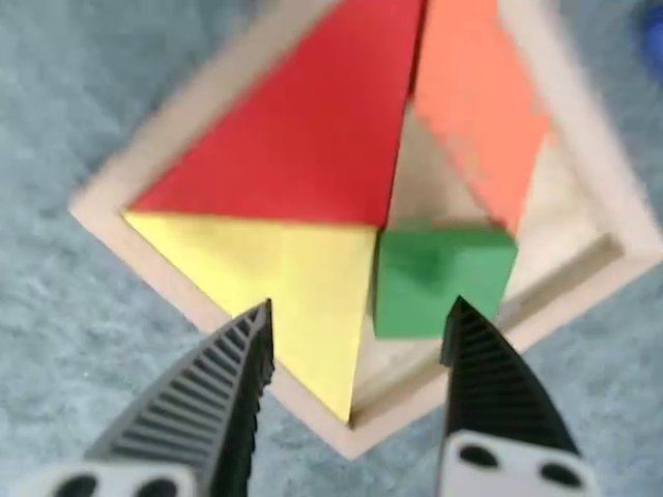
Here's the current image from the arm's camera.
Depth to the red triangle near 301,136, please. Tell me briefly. The red triangle near 301,136 appears at a camera distance of 0.118 m.
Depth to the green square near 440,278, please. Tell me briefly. The green square near 440,278 appears at a camera distance of 0.132 m.
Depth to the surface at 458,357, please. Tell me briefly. The surface at 458,357 appears at a camera distance of 0.101 m.
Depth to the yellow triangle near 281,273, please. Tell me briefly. The yellow triangle near 281,273 appears at a camera distance of 0.135 m.
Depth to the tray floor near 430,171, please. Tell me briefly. The tray floor near 430,171 appears at a camera distance of 0.123 m.
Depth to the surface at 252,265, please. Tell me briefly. The surface at 252,265 appears at a camera distance of 0.134 m.
